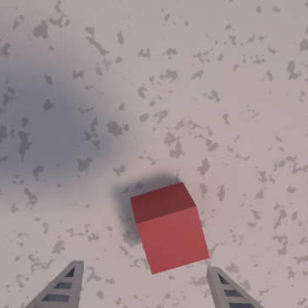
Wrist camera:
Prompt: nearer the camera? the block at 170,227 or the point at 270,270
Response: the block at 170,227

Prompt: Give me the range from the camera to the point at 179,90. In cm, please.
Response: about 21cm

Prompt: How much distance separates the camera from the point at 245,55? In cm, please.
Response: about 21cm

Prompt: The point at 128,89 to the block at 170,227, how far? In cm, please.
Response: about 7cm

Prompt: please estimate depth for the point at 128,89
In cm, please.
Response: about 20cm

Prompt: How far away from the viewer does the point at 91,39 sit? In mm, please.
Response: about 192mm

